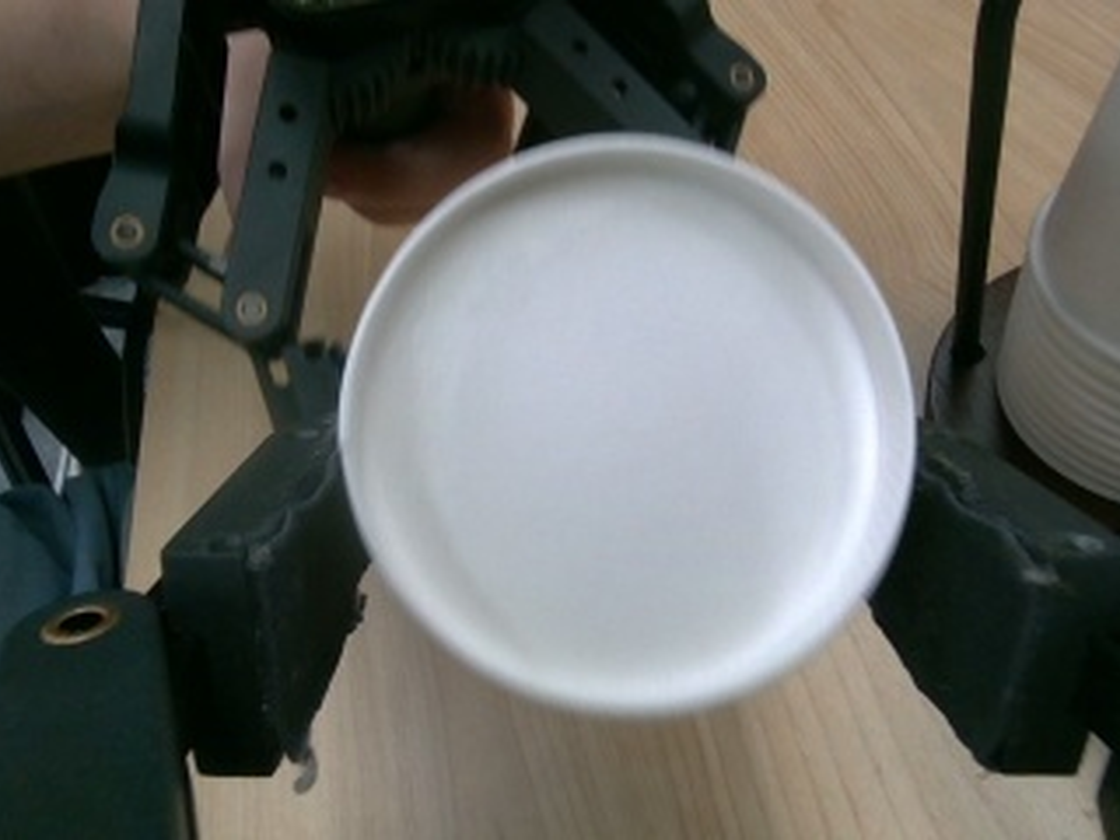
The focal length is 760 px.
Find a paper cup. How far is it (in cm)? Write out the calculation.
Location: (624, 397)
Opposite edges: (424, 223), (832, 631)
Size in the image = √((832 − 424)² + (631 − 223)²) = 577 px
True size ≈ 5.8 cm
Distance = focal length × true size ÷ size in the image = 760 × 5.8 ÷ 577 = 7.6 cm
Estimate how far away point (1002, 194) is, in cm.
25.7
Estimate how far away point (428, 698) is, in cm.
22.1
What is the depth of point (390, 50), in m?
0.137
